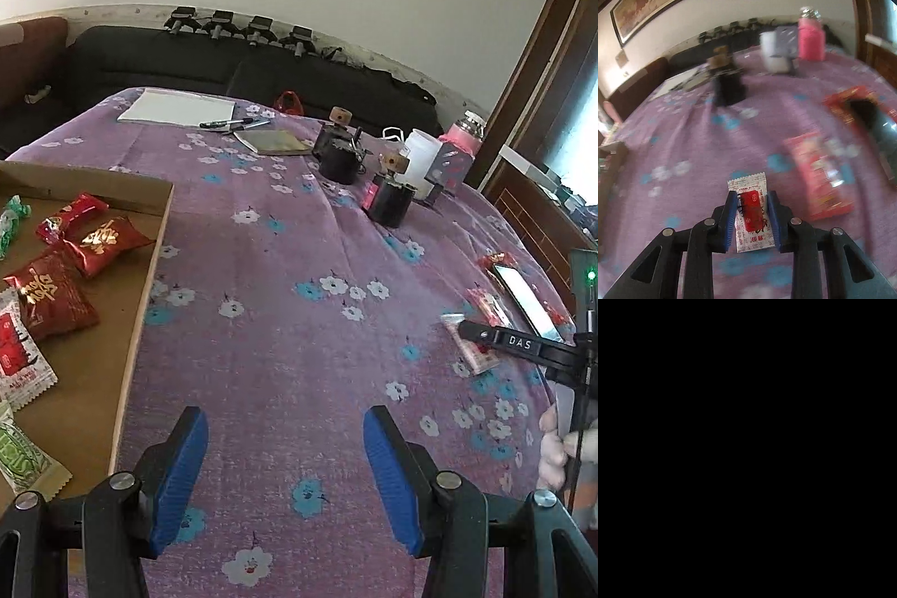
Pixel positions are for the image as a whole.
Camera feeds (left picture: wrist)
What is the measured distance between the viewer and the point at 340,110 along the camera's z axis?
1.645 ft

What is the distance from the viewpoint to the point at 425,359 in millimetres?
288

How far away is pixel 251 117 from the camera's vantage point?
593 mm

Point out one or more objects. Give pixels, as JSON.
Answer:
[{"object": "shallow cardboard tray", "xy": [137, 315]}]

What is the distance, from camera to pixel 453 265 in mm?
430

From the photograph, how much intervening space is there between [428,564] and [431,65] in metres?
1.98

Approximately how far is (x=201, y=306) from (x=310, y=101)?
1400 millimetres

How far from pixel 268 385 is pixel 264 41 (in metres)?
1.60

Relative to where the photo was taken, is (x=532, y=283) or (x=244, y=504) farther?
(x=532, y=283)

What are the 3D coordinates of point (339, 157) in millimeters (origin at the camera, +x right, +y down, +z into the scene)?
(59, -205, 469)

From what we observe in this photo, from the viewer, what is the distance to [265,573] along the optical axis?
134 millimetres

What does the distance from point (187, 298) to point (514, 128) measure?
5.909ft

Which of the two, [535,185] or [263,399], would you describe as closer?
[263,399]

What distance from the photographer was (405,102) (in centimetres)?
141.9

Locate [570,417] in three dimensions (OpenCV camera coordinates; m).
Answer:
(0.214, 0.087, 0.197)

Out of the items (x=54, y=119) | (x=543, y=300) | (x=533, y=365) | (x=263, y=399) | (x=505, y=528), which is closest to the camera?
(x=505, y=528)

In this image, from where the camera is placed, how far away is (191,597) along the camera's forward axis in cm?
11.2

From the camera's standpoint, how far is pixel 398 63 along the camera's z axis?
1.41 meters
